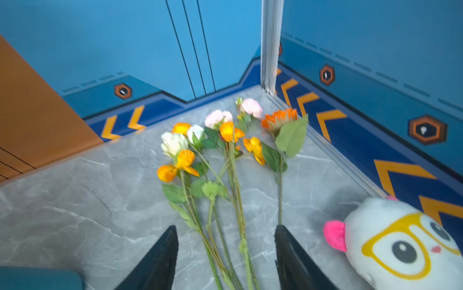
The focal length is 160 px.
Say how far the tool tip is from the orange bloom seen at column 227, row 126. Approximately 31.3 centimeters.
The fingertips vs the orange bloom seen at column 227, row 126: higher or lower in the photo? Lower.
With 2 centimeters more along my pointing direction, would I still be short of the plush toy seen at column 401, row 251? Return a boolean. true
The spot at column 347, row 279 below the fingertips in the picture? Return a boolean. True.
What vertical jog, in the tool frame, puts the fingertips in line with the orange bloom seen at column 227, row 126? 6.3 centimeters down.
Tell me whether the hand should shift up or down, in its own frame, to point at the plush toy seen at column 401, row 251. Down.
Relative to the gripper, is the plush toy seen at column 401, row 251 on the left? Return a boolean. false
